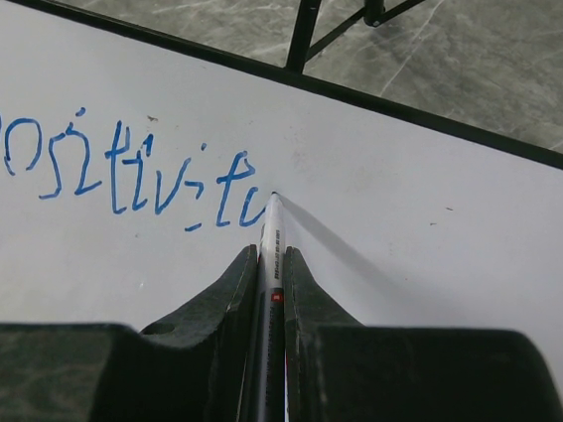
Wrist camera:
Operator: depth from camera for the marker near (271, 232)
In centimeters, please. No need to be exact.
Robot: Its depth is about 16 cm.
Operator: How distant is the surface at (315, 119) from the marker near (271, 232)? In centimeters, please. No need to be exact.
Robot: Just about 6 cm.
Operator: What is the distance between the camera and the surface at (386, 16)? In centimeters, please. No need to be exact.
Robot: 36 cm.
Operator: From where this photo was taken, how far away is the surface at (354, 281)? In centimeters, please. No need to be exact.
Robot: Its depth is about 20 cm.
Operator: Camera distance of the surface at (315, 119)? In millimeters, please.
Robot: The camera is 176 mm from the surface at (315, 119).
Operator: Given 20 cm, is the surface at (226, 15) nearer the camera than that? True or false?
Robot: False.
